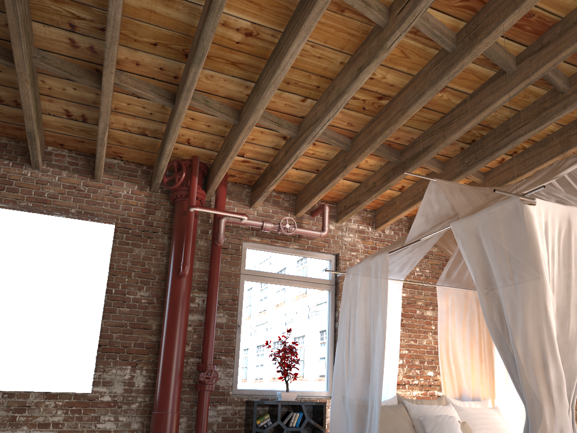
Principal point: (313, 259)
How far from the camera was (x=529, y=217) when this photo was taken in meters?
2.88

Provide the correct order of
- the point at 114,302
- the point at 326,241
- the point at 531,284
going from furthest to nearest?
the point at 326,241
the point at 114,302
the point at 531,284

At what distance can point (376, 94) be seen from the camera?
437 cm

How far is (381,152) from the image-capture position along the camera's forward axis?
511 cm

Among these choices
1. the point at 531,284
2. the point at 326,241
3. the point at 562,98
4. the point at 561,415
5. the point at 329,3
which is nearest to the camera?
the point at 561,415

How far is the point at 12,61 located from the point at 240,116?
1.83m

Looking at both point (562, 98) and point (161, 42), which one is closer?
point (161, 42)

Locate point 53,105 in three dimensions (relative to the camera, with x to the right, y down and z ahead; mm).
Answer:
(-2385, -1406, 4547)

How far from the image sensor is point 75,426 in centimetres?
476

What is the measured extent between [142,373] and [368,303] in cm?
249

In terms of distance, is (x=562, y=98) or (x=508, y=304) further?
(x=562, y=98)

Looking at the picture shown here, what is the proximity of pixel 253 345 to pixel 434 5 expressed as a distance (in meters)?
3.91

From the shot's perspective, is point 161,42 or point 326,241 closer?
point 161,42

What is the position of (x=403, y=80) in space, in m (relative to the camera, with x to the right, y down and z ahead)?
(0.76, -1.50, 4.19)

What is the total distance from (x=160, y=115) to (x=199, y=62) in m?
1.25

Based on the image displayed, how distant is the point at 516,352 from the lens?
2.84m

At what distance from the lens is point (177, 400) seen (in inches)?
194

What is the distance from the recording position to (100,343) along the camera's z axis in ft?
16.5

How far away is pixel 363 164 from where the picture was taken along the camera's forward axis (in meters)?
5.57

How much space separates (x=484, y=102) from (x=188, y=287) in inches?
132

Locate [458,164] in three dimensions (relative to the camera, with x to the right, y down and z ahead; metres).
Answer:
(1.55, -1.01, 5.30)

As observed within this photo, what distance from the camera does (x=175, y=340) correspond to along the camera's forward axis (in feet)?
16.5

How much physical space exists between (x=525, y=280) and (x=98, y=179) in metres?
4.42
